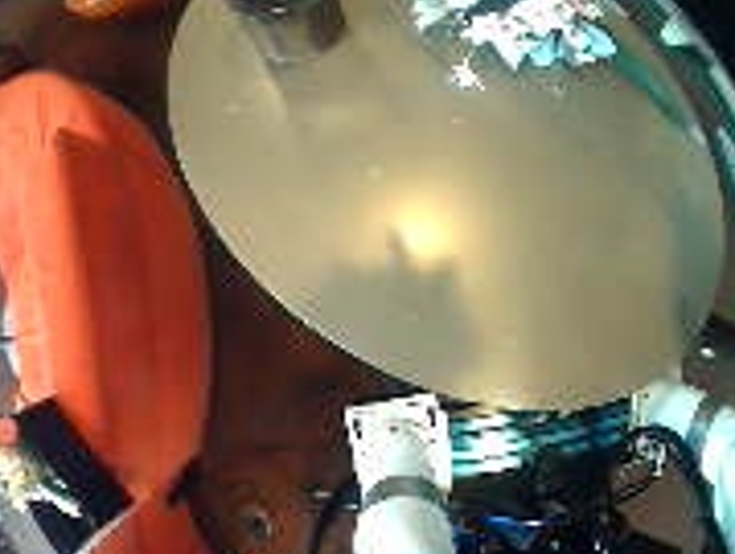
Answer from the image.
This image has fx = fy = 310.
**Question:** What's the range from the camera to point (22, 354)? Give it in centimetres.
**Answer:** 70 centimetres.

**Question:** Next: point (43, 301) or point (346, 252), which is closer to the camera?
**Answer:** Point (346, 252).

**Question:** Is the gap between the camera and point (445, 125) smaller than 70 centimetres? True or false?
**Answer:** True.

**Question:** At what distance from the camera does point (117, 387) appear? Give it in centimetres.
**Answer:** 53 centimetres.

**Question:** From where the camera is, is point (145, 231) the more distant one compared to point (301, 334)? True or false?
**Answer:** False.

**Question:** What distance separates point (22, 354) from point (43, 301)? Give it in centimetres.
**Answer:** 67 centimetres.

